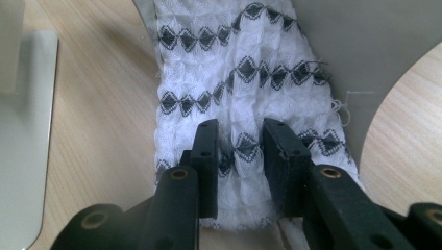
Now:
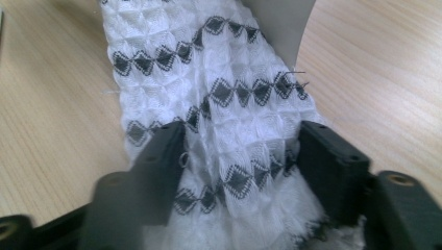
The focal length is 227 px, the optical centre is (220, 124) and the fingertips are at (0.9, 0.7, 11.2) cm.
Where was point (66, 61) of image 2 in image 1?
[116, 92]
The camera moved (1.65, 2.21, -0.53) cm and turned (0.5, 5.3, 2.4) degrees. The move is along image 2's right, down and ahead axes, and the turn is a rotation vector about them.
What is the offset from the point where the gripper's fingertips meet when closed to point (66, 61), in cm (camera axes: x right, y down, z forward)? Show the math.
Same point in image 1: (116, 92)
Lens distortion: small
With the camera's turn undone = (116, 92) rotated by (-0.5, -5.3, -2.4) degrees = (88, 98)
Disparity in y = 98 − 61 = 37 px
Pixels from centre = 98 − 124 = -26 px
Depth = (focal length × move down − pixels from centre × move ahead) / disparity = (227 × 2.21 − (-26) × (-0.53)) / 37 = (501.67 − 13.78) / 37 = 487.89 / 37 = 13.2 cm
Right of the camera = (x − centre x) × depth / focal length = (66 − 220) × 13.2 / 227 = -9.0 cm
Down from the camera = (y − centre y) × depth / focal length = (61 − 124) × 13.2 / 227 = -3.7 cm
Offset = (right, down, depth) − fingertips = (-9.0, -3.7, 13.2) − (0.9, 0.7, 11.2) = (-9.9, -4.4, 2.0) cm
If I closed now, would that point be between the fingertips? no
